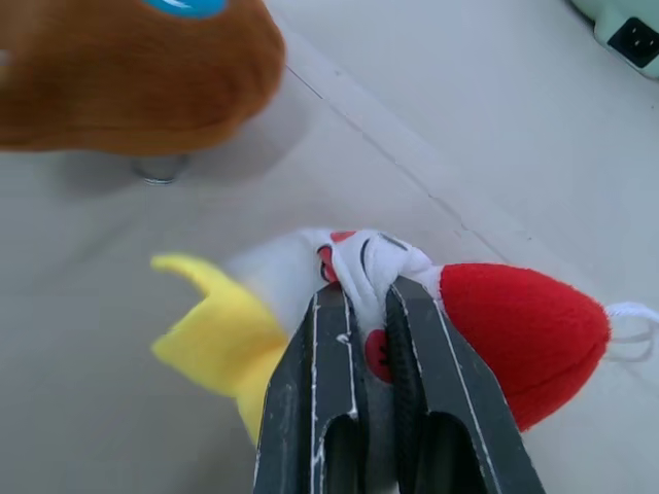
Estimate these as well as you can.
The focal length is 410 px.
Please tell me the depth of point <132, 200> as seen from the camera. 138 mm
Tell me if point <637, 393> is nearer to the camera than 77 mm. No
Compared with point <268, 40>, is point <267, 438> closer to the camera? Yes
Do you think point <423, 399> or point <199, 271> is closer to the camera? Point <423, 399>
What is the depth value of point <490, 336>? 88 mm
In the actual world, point <423, 399> is how far from point <490, 336>? 34 mm
